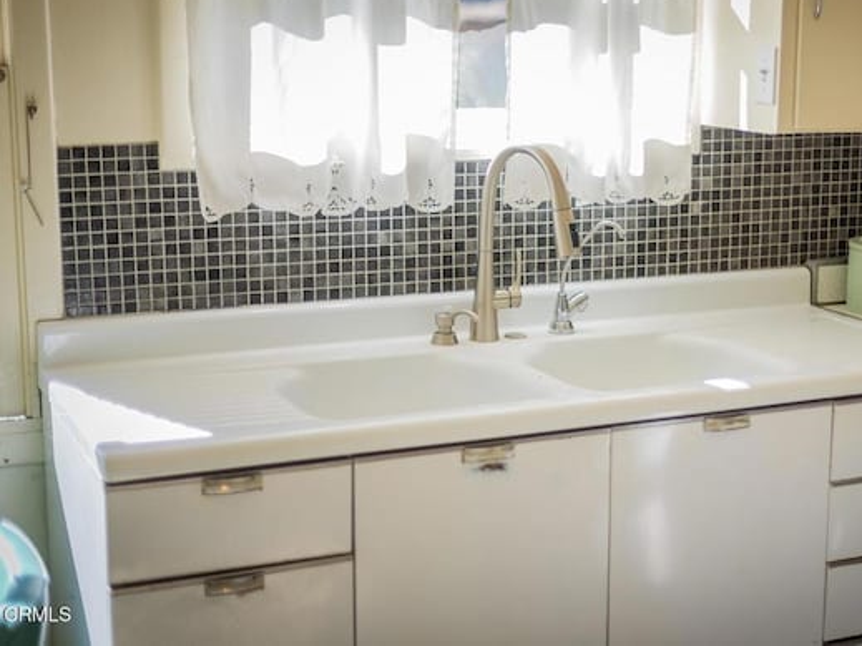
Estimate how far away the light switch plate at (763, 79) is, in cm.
332.8
